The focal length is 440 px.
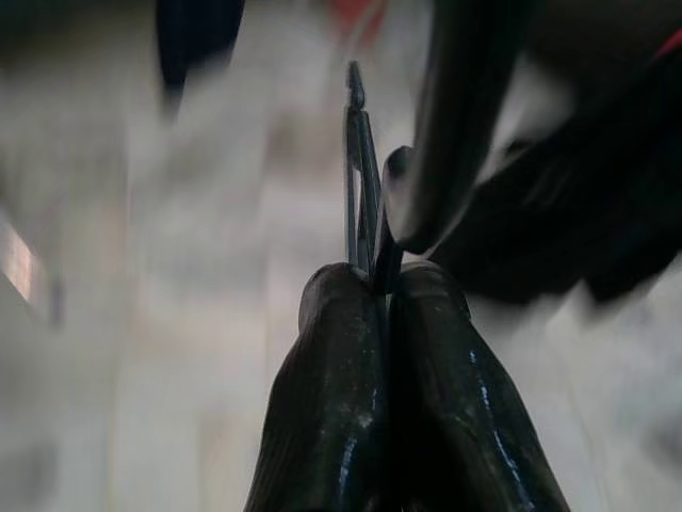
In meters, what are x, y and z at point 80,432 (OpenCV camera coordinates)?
(-0.458, 0.305, 0.740)

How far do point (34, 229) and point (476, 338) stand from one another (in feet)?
3.482

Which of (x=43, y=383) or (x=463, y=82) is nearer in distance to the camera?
(x=463, y=82)

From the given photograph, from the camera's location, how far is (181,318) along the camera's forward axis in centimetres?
82.4

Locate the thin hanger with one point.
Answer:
(357, 172)

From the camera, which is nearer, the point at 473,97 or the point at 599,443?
the point at 473,97

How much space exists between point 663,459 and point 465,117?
101.2 cm

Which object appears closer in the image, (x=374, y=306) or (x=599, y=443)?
(x=374, y=306)

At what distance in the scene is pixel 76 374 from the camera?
77.5 cm

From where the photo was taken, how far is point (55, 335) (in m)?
0.797

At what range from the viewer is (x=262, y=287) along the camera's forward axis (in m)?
0.872

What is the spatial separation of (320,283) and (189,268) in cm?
85.4

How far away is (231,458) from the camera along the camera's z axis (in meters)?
0.717

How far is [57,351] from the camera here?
78.8 cm

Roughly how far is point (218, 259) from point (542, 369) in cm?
69.1

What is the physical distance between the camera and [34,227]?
2.925 feet

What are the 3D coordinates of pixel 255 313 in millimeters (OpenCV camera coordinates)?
(-177, 112, 843)

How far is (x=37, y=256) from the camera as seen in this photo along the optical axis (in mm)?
860
